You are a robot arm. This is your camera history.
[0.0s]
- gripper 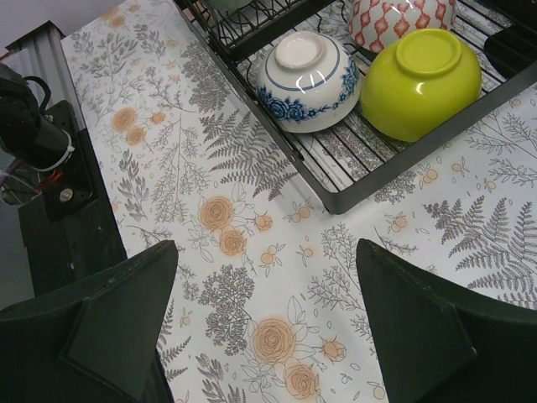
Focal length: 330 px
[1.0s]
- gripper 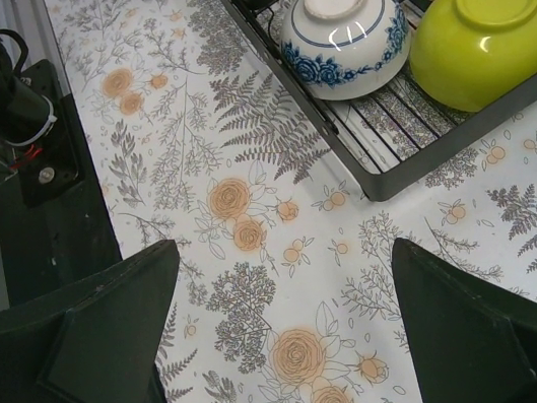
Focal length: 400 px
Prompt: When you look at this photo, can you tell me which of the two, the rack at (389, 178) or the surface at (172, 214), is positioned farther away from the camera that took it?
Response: The surface at (172, 214).

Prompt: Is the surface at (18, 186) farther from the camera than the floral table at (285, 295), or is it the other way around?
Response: The surface at (18, 186).

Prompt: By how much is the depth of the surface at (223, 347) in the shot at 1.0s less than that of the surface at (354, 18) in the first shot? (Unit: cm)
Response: 4.9 centimeters.

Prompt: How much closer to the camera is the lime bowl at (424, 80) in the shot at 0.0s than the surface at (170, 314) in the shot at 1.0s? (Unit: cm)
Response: 6.2 centimeters.

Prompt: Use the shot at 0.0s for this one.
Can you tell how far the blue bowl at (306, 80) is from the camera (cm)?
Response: 31.2 centimeters.

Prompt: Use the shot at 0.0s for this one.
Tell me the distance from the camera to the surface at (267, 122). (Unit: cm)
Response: 33.2 centimeters.

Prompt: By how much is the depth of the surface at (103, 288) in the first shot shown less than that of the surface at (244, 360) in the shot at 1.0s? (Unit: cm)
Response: 22.0 centimeters.

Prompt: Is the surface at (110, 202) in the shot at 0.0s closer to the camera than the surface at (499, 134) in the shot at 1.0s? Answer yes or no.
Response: No.

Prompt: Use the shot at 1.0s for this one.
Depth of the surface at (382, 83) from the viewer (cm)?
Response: 32.0 centimeters.

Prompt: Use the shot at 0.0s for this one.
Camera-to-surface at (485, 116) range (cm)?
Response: 30.7 centimeters.

